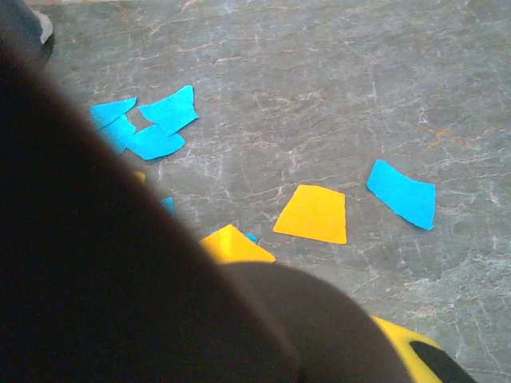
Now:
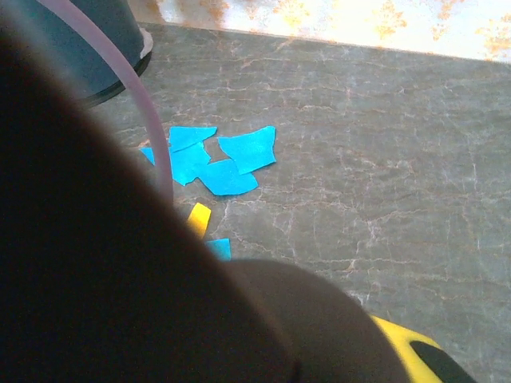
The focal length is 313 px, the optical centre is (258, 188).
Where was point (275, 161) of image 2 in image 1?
[197, 117]
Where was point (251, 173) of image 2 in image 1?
[177, 133]
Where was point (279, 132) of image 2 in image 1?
[197, 89]
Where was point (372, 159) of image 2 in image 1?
[285, 96]
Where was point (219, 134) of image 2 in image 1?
[140, 103]
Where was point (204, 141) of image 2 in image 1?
[126, 113]
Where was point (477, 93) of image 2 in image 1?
[370, 18]
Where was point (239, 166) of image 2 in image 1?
[165, 129]
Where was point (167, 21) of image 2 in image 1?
[63, 1]
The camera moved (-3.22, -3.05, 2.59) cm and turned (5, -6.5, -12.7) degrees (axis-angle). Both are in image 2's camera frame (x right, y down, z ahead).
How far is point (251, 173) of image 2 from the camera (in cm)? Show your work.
Match in image 1: (177, 133)
Lens distortion: small
With the camera's turn undone = (177, 133) rotated by (-5, 6.5, 12.7) degrees = (225, 149)
Parallax in x = 225 − 251 = -26 px
Pixels from centre = 225 − 258 = -33 px
Depth = (focal length × move right − pixels from centre × move ahead) ÷ parallax = (313 × (-3.22) − (-33) × 2.59) ÷ (-26) = (-1007.86 − (-85.47)) ÷ (-26) = -922.39 ÷ (-26) = 35.5 cm
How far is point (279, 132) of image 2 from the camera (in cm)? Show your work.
Match in image 1: (197, 89)
Lens distortion: small
With the camera's turn undone = (197, 89) rotated by (-5, 6.5, 12.7) degrees = (253, 112)
Parallax in x = 253 − 279 = -26 px
Pixels from centre = 253 − 258 = -5 px
Depth = (focal length × move right − pixels from centre × move ahead) ÷ parallax = (313 × (-3.22) − (-5) × 2.59) ÷ (-26) = (-1007.86 − (-12.95)) ÷ (-26) = -994.91 ÷ (-26) = 38.3 cm
